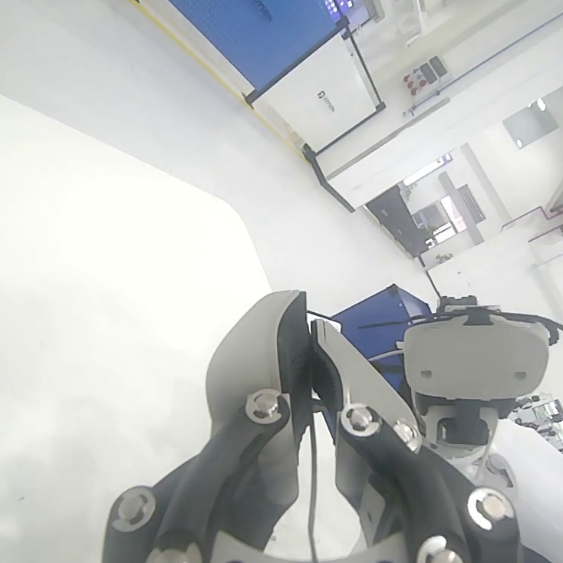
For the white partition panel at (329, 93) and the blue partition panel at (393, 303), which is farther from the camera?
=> the white partition panel
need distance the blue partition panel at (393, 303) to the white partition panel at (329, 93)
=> approximately 377.3 centimeters
